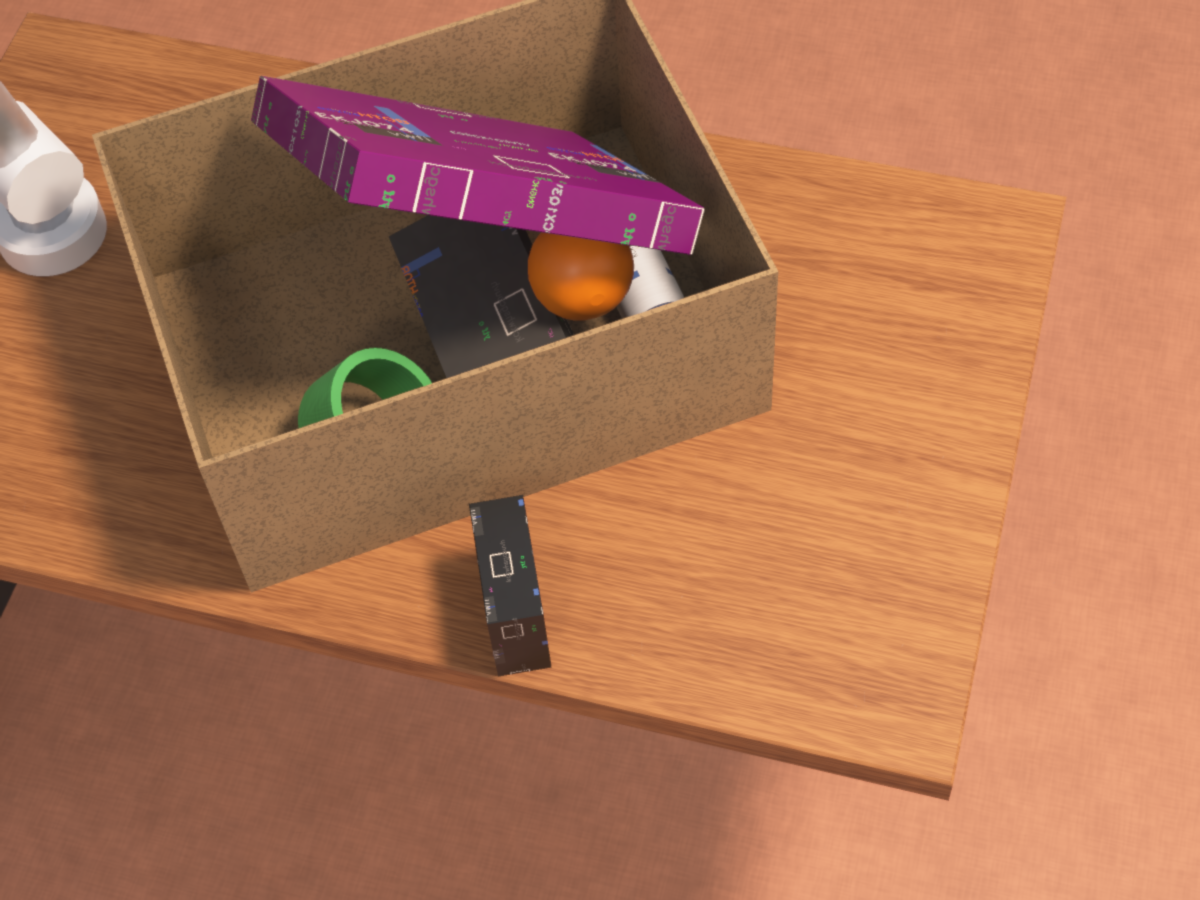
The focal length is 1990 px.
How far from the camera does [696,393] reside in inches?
55.65

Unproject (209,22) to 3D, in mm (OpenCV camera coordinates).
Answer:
(-533, -584, 2723)

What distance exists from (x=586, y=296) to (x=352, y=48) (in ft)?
4.649

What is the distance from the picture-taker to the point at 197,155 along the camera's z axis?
4.815ft

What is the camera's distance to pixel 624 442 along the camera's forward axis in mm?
1432

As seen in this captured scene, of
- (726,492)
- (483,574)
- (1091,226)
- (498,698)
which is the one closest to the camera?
(483,574)

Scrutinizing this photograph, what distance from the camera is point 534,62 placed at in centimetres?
151.9

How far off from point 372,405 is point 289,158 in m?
0.305

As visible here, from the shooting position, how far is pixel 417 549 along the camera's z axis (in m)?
1.423

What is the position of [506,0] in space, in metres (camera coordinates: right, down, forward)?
(-0.127, -0.613, 2.719)

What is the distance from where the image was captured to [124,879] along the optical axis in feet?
6.830

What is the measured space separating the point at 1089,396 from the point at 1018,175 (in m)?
0.338

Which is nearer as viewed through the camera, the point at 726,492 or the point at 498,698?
the point at 726,492

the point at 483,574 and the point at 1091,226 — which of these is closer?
the point at 483,574

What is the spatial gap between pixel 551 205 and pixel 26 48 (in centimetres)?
64.1

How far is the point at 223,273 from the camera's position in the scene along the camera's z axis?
155.8 centimetres

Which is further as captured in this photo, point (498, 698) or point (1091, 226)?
point (1091, 226)

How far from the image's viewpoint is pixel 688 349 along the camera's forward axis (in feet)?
4.473

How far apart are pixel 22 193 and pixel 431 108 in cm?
31.5

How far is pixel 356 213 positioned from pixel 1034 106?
1274 mm

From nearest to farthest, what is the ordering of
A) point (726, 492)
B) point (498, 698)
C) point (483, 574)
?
1. point (483, 574)
2. point (726, 492)
3. point (498, 698)

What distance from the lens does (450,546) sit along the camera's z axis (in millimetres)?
1423

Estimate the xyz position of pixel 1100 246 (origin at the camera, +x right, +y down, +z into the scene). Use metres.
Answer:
(0.616, -0.250, 2.454)
